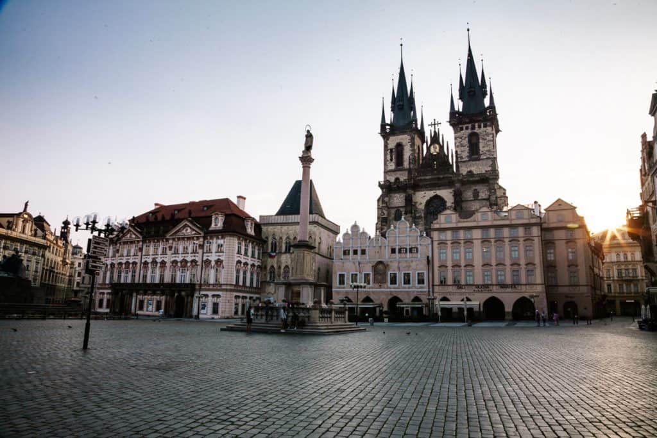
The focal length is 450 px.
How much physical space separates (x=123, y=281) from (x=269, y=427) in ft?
209

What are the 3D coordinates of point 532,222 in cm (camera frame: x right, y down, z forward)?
(2391, 38, 5294)

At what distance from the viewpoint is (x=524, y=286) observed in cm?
5206

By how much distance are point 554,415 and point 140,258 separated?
62.8m

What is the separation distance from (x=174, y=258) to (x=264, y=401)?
55.2 m

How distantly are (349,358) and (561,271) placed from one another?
47.7 m

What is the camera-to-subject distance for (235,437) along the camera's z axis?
5715 mm

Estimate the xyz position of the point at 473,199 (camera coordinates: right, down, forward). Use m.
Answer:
(21.69, -2.97, 67.31)

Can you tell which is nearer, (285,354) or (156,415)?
(156,415)

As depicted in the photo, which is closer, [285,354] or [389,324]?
[285,354]

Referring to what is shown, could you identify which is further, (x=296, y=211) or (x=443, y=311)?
(x=296, y=211)

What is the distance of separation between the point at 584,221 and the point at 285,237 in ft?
124

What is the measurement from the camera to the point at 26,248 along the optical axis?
6494cm

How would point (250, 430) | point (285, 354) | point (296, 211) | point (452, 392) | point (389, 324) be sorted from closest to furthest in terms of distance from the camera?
point (250, 430)
point (452, 392)
point (285, 354)
point (389, 324)
point (296, 211)

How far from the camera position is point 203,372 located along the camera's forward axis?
421 inches

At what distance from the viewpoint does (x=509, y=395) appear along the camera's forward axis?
28.3 ft

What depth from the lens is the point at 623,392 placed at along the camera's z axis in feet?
29.4

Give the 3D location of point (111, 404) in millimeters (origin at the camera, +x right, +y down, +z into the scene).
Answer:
(-3494, 2993, 7254)

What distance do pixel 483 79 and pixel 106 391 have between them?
269 ft

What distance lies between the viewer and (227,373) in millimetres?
10672

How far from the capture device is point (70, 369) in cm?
1066

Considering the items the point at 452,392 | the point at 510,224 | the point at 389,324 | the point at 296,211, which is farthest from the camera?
the point at 296,211

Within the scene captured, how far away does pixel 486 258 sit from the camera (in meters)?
54.4
